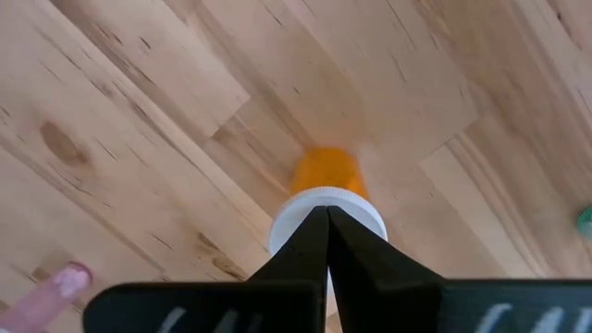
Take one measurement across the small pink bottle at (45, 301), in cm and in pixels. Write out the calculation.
Actual span ≈ 2.1 cm
Edges: (35, 289), (56, 315)
Span in pixels = √((56 − 35)² + (315 − 289)²) = 33 px
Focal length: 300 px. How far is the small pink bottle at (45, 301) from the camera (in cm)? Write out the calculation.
Distance from the camera = focal length × actual span ÷ span in pixels = 300 × 2.1 ÷ 33 = 19.1 cm
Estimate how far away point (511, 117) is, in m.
0.153
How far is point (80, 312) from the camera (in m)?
0.231
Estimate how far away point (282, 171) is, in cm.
17.4
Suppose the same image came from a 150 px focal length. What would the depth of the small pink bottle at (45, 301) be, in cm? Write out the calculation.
Distance from the camera = focal length × actual span ÷ span in pixels = 150 × 2.1 ÷ 33 = 9.5 cm
